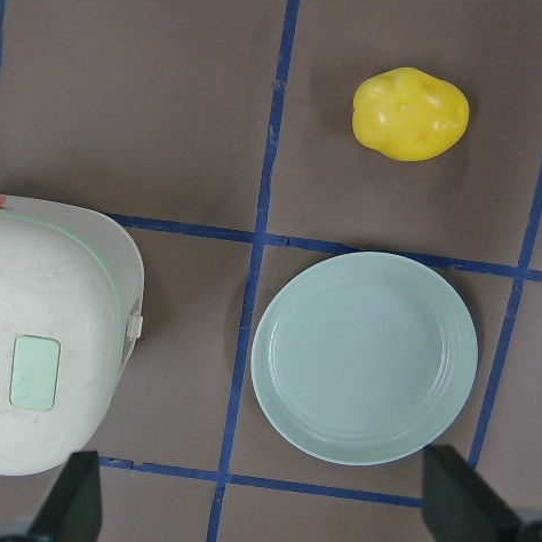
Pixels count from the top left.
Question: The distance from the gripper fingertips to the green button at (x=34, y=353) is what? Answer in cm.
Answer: 19.0 cm.

